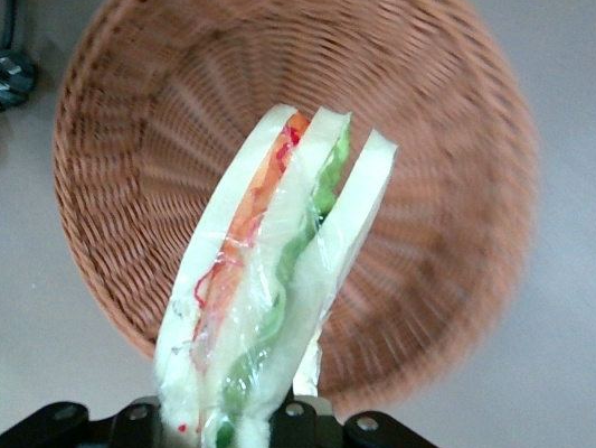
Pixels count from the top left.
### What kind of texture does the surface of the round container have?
It has a woven, wicker-like texture.

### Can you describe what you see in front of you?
A plastic-wrapped sandwich with white bread and orange-red and green fillings is at my gripper, in front of a round brown wicker basket. The basket sits on a plain grey surface, and part of a black object shows at the upper left edge.

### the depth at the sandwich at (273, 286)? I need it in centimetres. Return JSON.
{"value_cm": 12.0}

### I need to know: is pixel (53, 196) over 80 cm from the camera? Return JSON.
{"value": false}

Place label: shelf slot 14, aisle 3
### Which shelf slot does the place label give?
Slot 14.

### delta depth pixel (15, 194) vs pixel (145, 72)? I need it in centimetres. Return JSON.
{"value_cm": 8.4}

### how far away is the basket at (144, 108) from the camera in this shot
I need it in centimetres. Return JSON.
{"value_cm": 30.1}

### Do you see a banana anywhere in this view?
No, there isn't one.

